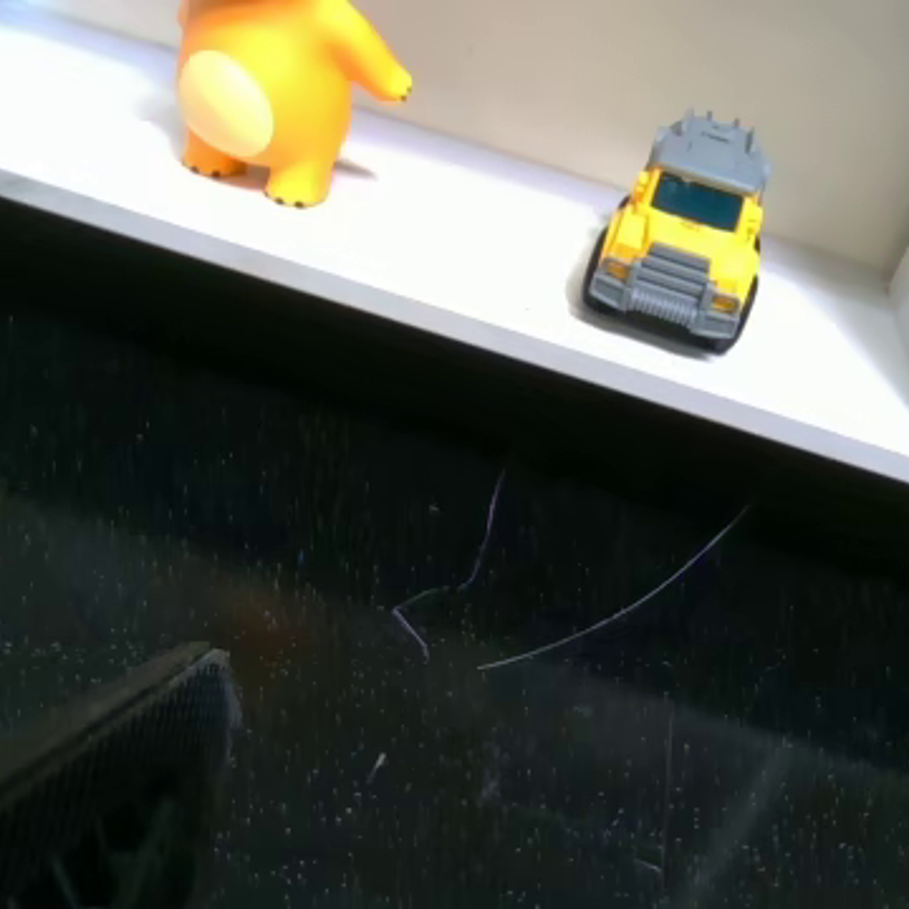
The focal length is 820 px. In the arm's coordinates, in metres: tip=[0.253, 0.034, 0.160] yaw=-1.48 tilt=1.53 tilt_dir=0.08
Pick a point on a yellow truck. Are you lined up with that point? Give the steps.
Yellow truck: at (675, 263)
Where the gripper would land if lowered vertically: below the picture
Gap right in the picture ≈ 0.021 m
Gap up in the picture ≈ 0.222 m
Picture right, in the arm's axes = (cos(yaw), sin(yaw)) = (cos(-1.48), sin(-1.48)) = (0.091, -0.996)
Picture up, in the arm's axes = (-sin(yaw), cos(yaw)) = (0.996, 0.091)
Move = gap right · picture right + gap up · picture up = 0.021 · (0.091, -0.996) + 0.222 · (0.996, 0.091) = (0.223, -0.001) m
New position = tip + move = (0.253, 0.034) + (0.223, -0.001) = (0.476, 0.033) m
Distance to move = √(0.223² + (-0.001)²) = 0.223 m
Lined up (within 0.02 m)? 0.223 ≥ 0.02, so no
